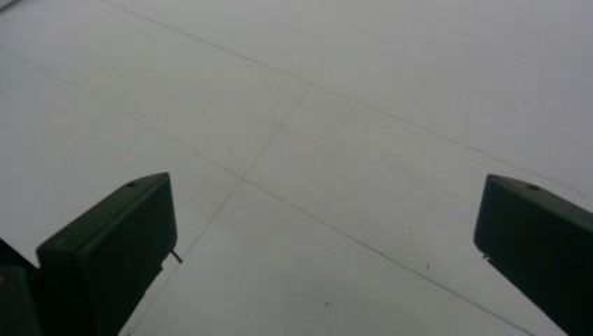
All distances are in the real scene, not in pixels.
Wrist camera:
**Give me the direct distance from point (x=231, y=149) to point (x=220, y=108). No need to be exact.**
roughly 38 mm

**Give me the direct distance from point (x=522, y=63) to point (x=228, y=181). No need to be exact.**
roughly 238 mm

**Give me the direct distance from point (x=253, y=41) to point (x=172, y=167). No need to be exact.**
roughly 130 mm

**What depth does the camera see point (x=231, y=149) at? No need to be exact.**
roughly 212 mm

